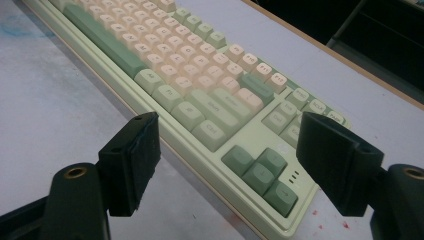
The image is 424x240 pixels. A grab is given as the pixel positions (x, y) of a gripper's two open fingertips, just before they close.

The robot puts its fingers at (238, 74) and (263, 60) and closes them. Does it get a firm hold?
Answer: Yes

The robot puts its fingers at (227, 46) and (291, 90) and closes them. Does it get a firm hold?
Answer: No

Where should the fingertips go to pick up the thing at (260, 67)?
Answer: [[242, 77], [267, 63]]

